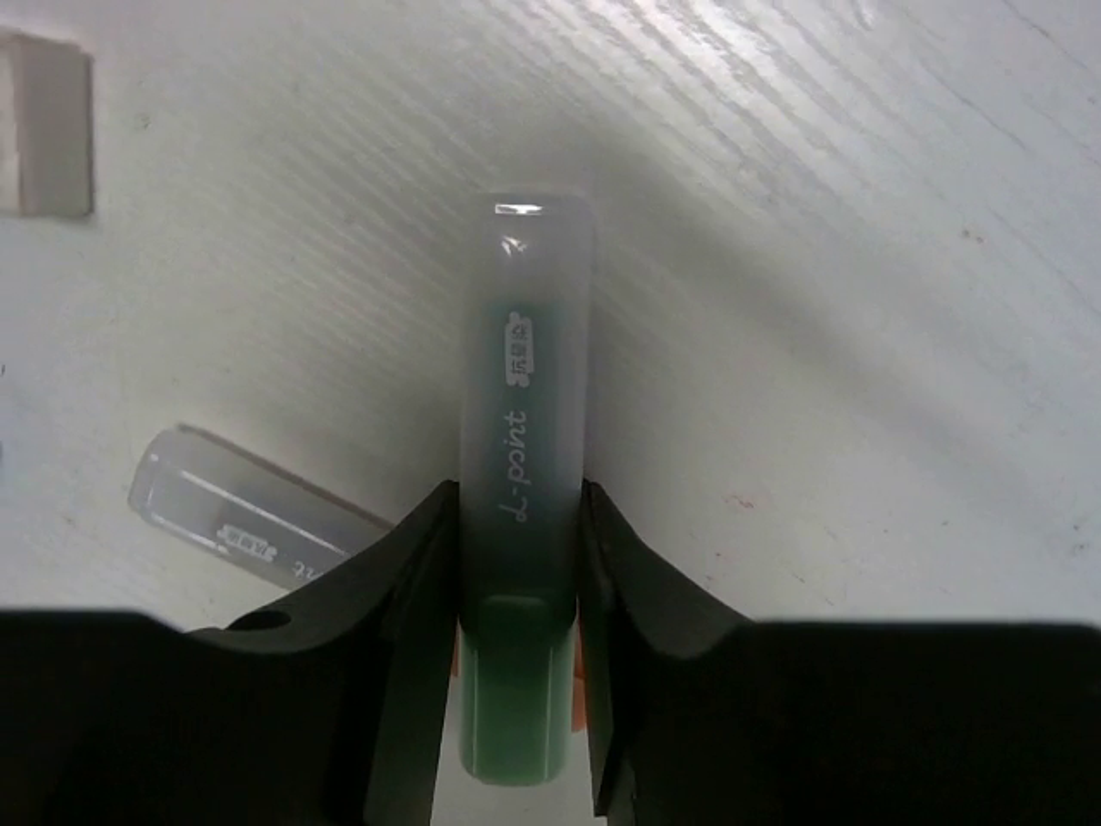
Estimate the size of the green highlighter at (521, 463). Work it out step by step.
Physical span ~ 11.7 cm
Edge pixels: (505, 784), (535, 194)
Apparent span = sqrt((535 - 505)**2 + (784 - 194)**2) = 591 px
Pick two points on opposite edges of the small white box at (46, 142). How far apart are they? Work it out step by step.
Physical span ~ 2.8 cm
Edge pixels: (46, 40), (46, 214)
Apparent span = 214 - 40 = 174 px
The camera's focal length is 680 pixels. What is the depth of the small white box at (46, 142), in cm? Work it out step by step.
Depth = focal length * physical span / apparent span = 680 * 2.8 / 174 = 10.9 cm
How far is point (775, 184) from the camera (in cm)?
12.3
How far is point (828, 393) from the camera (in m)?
0.138
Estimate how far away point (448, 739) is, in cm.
18.2
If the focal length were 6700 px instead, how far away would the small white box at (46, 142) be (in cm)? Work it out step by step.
Depth = focal length * physical span / apparent span = 6700 * 2.8 / 174 = 107.8 cm
